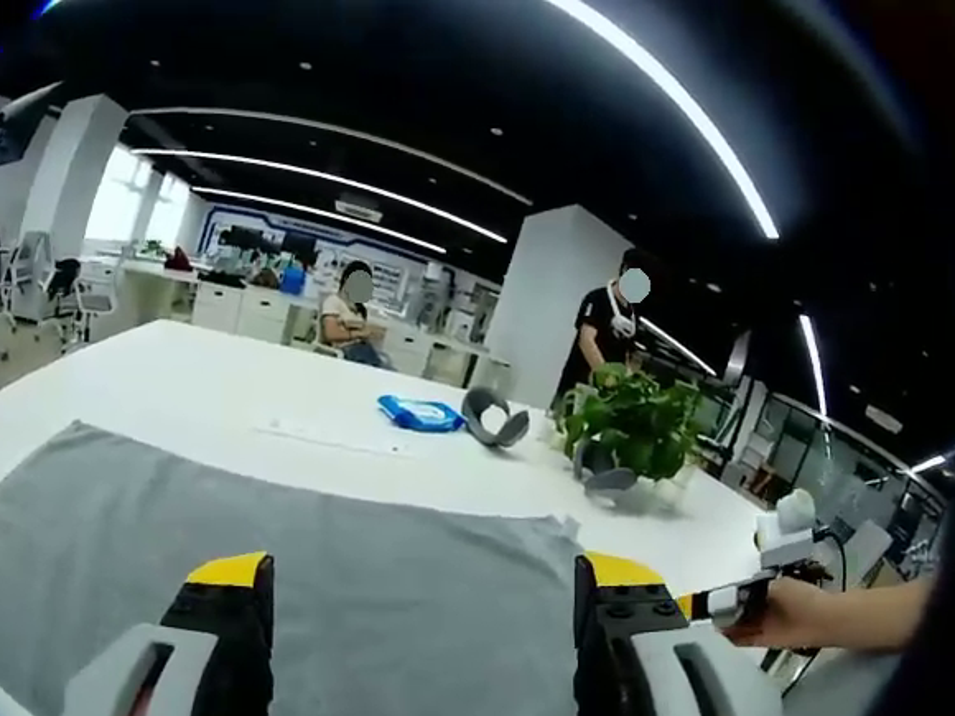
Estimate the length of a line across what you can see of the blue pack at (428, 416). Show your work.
True size ≈ 18.0 cm
Edges: (382, 410), (462, 422)
Size in pixels = √((462 - 382)² + (422 - 410)²) = 81 px
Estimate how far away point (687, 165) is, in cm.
170.9
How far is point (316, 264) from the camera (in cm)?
531.7
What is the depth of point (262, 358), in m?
0.823
